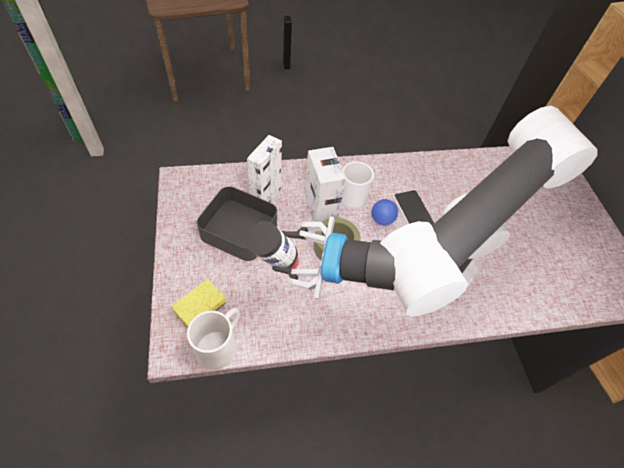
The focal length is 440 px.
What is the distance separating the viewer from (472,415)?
1.487 metres

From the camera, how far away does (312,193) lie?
103.3 cm

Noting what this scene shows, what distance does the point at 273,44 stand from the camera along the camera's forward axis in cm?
261.2

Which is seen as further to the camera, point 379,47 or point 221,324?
point 379,47

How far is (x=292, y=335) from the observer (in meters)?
0.911

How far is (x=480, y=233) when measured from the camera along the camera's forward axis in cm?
61.9

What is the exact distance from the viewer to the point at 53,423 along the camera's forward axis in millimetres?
1384

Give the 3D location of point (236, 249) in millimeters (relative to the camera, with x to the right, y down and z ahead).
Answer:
(-167, 34, 975)

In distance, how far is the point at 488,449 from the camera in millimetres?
1429

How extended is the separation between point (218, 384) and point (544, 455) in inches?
43.31

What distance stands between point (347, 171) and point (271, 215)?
0.720 ft

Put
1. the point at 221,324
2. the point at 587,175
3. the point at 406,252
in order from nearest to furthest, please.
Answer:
the point at 406,252
the point at 221,324
the point at 587,175

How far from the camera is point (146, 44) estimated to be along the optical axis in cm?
252.1

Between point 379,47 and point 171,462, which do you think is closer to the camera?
point 171,462

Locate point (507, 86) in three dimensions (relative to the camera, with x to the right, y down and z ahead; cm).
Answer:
(112.9, -84.9, 253.5)

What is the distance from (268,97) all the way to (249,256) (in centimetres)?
156.4

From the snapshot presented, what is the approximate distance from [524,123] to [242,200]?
0.639m
